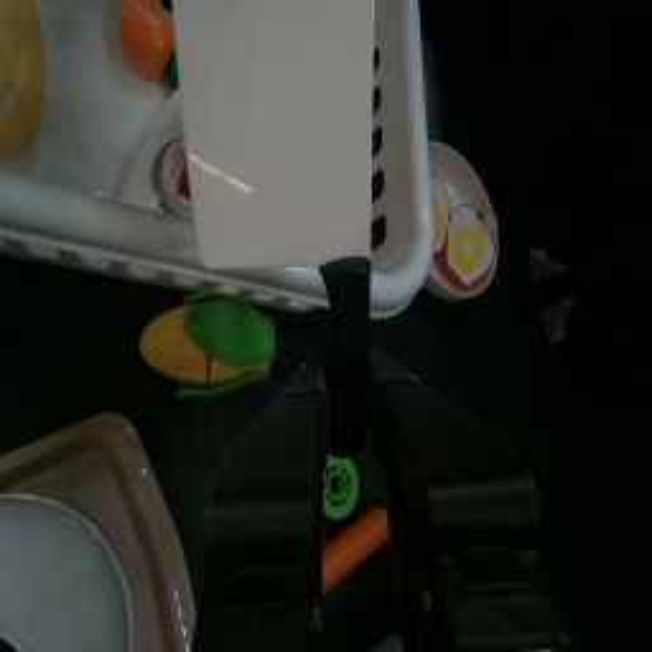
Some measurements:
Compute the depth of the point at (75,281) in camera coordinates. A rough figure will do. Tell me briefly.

From the lens, the point at (75,281) is about 254 mm away.

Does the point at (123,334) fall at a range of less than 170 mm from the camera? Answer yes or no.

no

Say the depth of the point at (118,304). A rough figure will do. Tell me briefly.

The camera sees the point at (118,304) at a depth of 264 mm.

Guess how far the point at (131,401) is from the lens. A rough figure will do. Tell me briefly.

The z-distance from the camera to the point at (131,401) is 255 mm.

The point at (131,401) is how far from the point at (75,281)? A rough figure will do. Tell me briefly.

Going straight from the point at (75,281) to the point at (131,401) covers 68 mm.

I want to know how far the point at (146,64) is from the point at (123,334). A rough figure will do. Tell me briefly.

The point at (123,334) lies at a distance from the point at (146,64) of about 146 mm.

